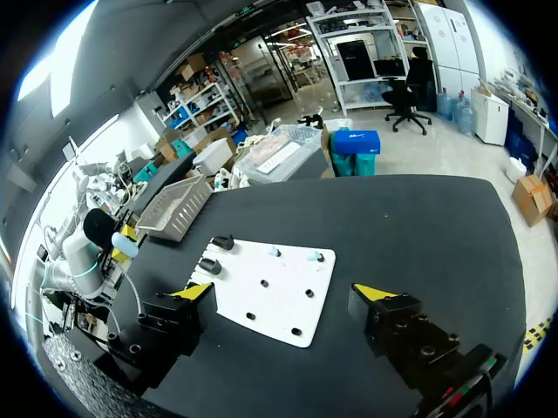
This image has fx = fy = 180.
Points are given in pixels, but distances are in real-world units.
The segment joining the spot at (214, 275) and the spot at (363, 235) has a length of 29.5 centimetres.
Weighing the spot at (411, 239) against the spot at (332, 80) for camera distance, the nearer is the spot at (411, 239).
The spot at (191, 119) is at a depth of 339.9 centimetres.
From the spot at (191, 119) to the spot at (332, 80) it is 311.1 centimetres.
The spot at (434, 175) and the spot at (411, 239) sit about 18.9 centimetres from each other.
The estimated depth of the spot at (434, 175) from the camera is 29.5 centimetres.
